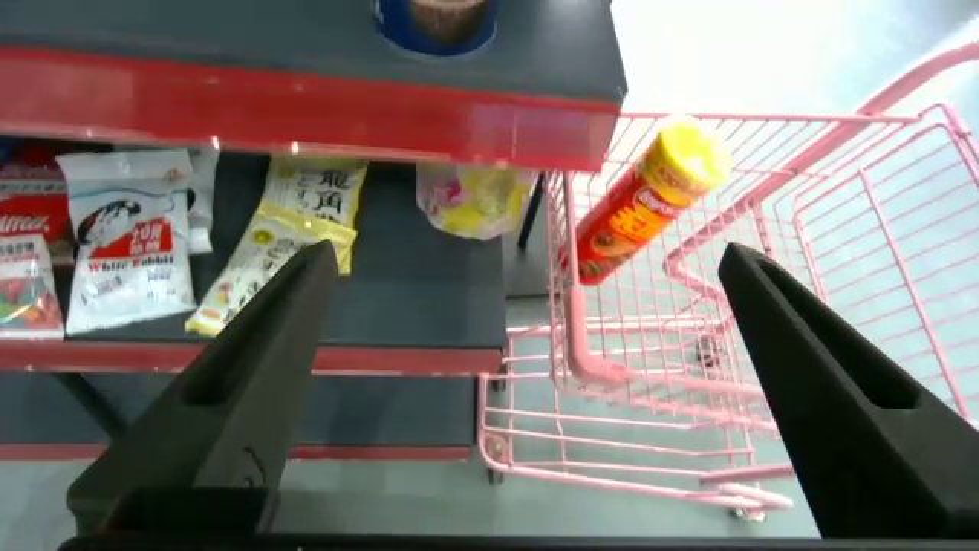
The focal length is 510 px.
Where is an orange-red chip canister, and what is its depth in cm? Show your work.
Position in the image: (643, 202)
Edge pixels: (623, 176), (664, 227)
Size in pixels = sqrt((664 - 623)^2 + (227 - 176)^2) = 65 px
Actual size: about 6.1 cm
Distance = focal length * actual size / size in pixels = 510 * 6.1 / 65 = 47.9 cm
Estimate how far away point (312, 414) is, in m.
0.95
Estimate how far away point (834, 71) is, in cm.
184.8
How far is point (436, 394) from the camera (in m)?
0.99
